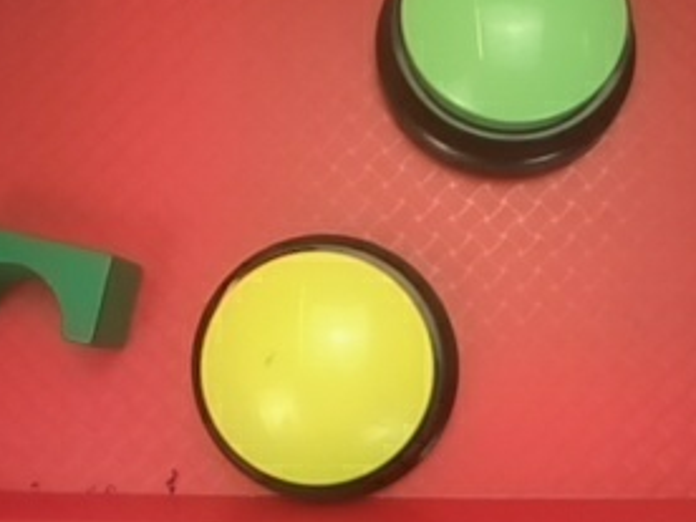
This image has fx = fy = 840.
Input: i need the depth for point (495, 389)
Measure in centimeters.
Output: Approximately 27.1 centimeters
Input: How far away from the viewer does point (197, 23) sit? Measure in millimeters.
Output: Approximately 300 millimeters
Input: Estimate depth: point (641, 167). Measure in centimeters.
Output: Approximately 27.8 centimeters
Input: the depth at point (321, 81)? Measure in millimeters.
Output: Approximately 292 millimeters
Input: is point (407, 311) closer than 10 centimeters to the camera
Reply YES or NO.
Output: NO
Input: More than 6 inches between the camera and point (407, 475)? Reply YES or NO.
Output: YES
